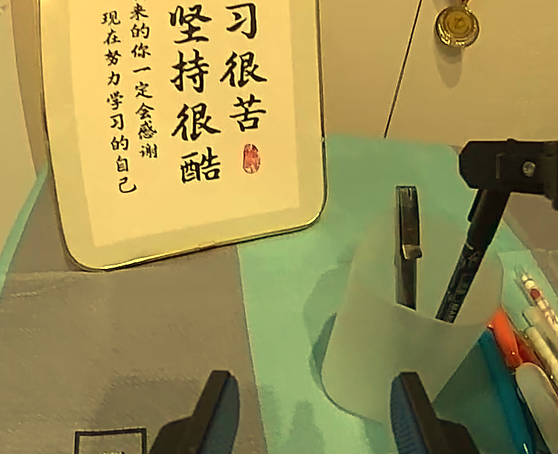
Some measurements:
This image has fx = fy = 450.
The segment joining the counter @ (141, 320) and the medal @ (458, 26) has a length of 56.3 centimetres.
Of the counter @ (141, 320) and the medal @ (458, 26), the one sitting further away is the medal.
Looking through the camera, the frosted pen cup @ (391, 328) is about 17.7 centimetres away.
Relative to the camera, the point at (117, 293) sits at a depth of 27.5 centimetres.
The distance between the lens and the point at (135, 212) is 28.8 centimetres.
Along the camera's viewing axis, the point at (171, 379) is 23.4 centimetres out.
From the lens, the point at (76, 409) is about 21.1 centimetres away.
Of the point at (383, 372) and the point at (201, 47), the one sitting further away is the point at (201, 47).
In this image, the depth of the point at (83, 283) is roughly 27.8 centimetres.
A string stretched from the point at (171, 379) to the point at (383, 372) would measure 11.6 centimetres.
